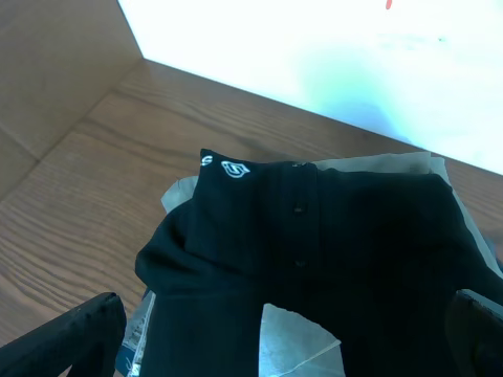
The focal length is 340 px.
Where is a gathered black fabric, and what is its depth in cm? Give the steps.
Position in the image: (343, 246)
Edges: (136, 263), (484, 263)
Size in pixels = 484 - 136 = 348 px
Physical size ≈ 23.6 cm
Depth = focal length · physical size / size in pixels = 340 · 23.6 / 348 = 23.1 cm
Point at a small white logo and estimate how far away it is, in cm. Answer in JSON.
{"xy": [236, 169], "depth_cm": 26.6}
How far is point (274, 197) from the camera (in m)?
0.253
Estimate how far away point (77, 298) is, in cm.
33.9
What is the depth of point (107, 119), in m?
0.464
